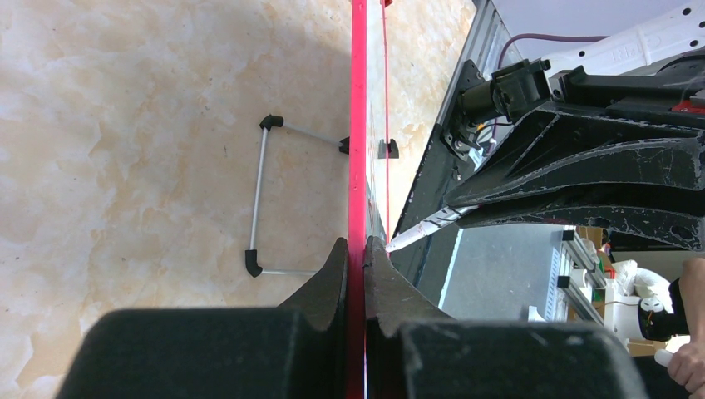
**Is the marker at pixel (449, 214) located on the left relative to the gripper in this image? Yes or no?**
No

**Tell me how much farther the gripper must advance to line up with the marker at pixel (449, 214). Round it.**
Approx. 6 cm

